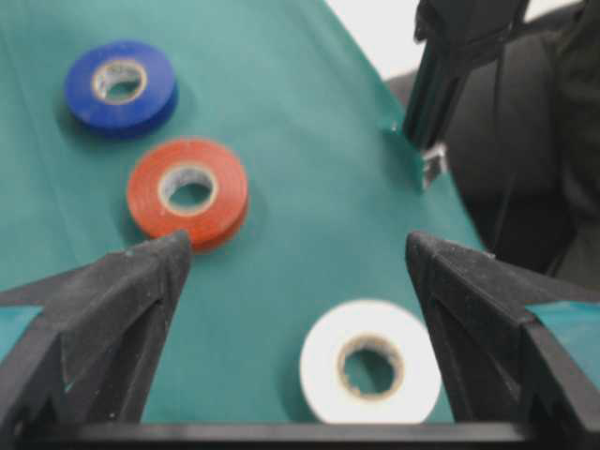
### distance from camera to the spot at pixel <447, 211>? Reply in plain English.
Approximately 15.5 inches.

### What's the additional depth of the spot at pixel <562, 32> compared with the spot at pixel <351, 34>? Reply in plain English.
Estimated 9.5 inches.

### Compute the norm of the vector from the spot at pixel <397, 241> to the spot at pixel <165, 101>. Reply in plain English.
approx 7.3 inches

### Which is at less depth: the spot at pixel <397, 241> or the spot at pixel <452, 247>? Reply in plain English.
The closer one is the spot at pixel <452, 247>.

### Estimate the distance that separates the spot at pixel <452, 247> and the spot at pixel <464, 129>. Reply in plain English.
Approximately 25.2 inches.

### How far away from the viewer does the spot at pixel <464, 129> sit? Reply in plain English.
29.4 inches from the camera.

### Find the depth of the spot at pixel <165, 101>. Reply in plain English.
The spot at pixel <165, 101> sits about 16.2 inches away.

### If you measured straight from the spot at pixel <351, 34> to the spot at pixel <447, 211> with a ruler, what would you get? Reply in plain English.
Somewhere around 6.5 inches.

